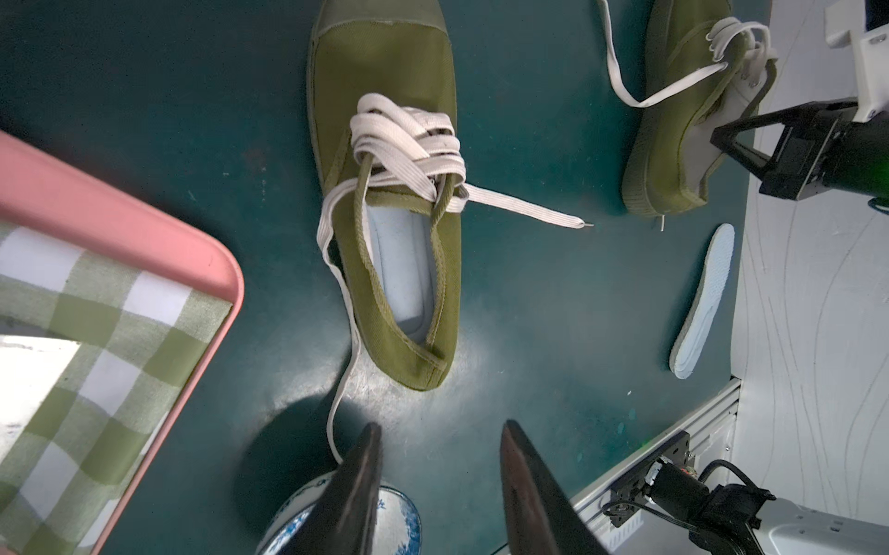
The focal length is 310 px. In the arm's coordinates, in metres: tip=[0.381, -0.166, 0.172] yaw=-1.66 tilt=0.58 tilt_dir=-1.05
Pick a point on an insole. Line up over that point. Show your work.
Insole: at (403, 257)
Spot straight below the gripper: (340, 313)
Error right in the picture ≈ 0.043 m
Error up in the picture ≈ 0.039 m
Picture right, in the arm's axes = (cos(yaw), sin(yaw)) = (cos(-1.66), sin(-1.66)) = (-0.089, -0.996)
Picture up, in the arm's axes = (-sin(yaw), cos(yaw)) = (0.996, -0.089)
Move = error right * picture right + error up * picture up = 0.043 * (-0.089, -0.996) + 0.039 * (0.996, -0.089) = (0.035, -0.046) m
New position = tip + move = (0.381, -0.166) + (0.035, -0.046) = (0.416, -0.212) m
Length of the move = sqrt(0.035^2 + (-0.046)^2) = 0.058 m
Lined up before moving (within 0.02 m)? 0.058 >= 0.02, so no
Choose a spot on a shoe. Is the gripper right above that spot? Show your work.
Shoe: at (705, 52)
Spot straight below the gripper: (340, 313)
Error right in the picture ≈ 0.334 m
Error up in the picture ≈ 0.210 m
Picture right, in the arm's axes = (cos(yaw), sin(yaw)) = (cos(-1.66), sin(-1.66)) = (-0.089, -0.996)
Picture up, in the arm's axes = (-sin(yaw), cos(yaw)) = (0.996, -0.089)
Move = error right * picture right + error up * picture up = 0.334 * (-0.089, -0.996) + 0.210 * (0.996, -0.089) = (0.179, -0.351) m
New position = tip + move = (0.381, -0.166) + (0.179, -0.351) = (0.560, -0.517) m
Length of the move = sqrt(0.179^2 + (-0.351)^2) = 0.394 m
Lined up (within 0.02 m)? 0.394 >= 0.02, so no
